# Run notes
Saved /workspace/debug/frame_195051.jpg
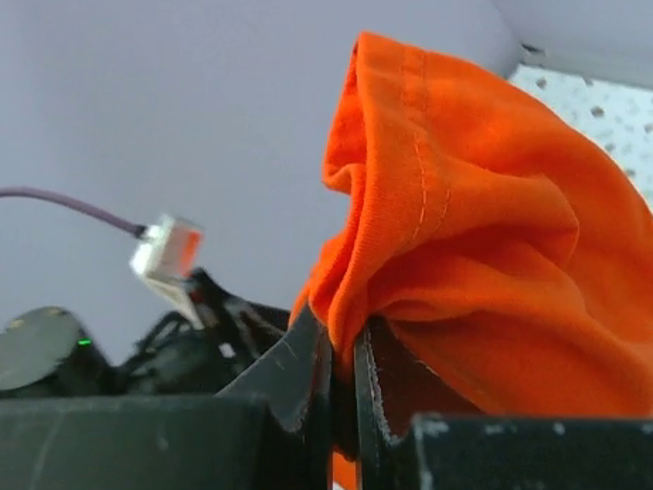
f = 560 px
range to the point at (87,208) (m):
0.672
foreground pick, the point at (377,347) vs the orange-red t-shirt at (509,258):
point at (377,347)
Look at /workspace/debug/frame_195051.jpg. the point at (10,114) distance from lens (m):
0.601
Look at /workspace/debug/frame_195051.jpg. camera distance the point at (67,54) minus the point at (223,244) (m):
-0.183
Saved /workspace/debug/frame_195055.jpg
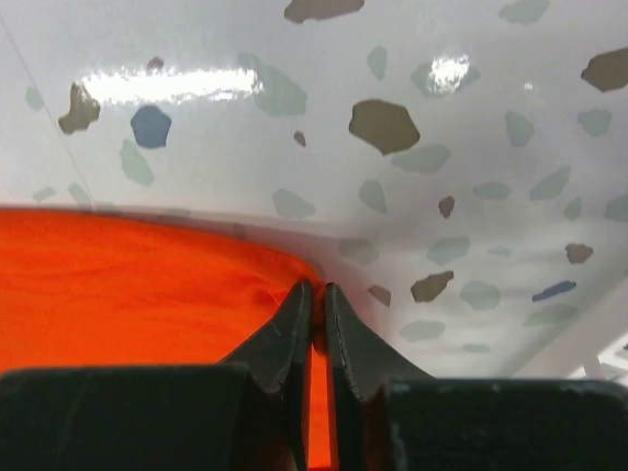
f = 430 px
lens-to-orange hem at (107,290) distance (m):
0.183
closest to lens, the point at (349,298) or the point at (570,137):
point at (570,137)
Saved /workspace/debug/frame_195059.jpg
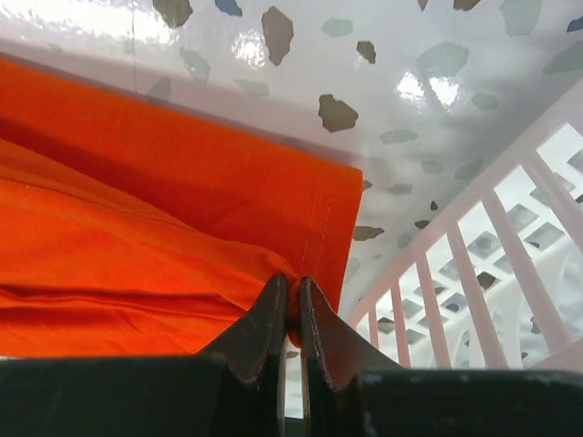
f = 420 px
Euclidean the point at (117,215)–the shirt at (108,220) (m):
0.004
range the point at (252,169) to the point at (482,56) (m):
0.104
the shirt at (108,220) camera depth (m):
0.184
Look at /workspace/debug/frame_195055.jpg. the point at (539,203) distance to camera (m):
0.137
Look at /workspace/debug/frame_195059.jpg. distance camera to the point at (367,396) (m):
0.032
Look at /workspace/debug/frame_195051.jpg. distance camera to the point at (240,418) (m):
0.037
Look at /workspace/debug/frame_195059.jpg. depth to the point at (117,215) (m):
0.183
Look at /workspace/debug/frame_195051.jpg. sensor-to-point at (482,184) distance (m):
0.130
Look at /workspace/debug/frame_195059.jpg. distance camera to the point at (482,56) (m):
0.166
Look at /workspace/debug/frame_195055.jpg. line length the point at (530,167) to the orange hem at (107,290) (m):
0.168
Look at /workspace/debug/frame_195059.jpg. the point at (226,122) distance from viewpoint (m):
0.188
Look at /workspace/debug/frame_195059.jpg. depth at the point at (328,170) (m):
0.187
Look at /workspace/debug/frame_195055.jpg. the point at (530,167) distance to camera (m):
0.129
